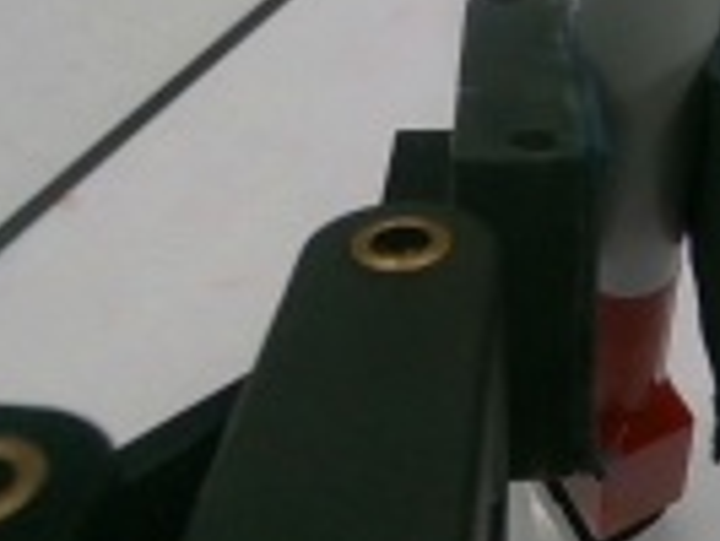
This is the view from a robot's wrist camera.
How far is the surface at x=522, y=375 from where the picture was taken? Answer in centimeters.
~8.5 centimeters.
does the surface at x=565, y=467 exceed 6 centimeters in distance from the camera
Yes.
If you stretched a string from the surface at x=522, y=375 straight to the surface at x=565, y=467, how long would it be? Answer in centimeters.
~0.8 centimeters.
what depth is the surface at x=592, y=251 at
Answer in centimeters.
~8.3 centimeters.
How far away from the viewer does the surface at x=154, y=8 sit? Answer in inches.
~7.9 inches.
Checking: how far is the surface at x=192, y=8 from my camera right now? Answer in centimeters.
~20.0 centimeters.
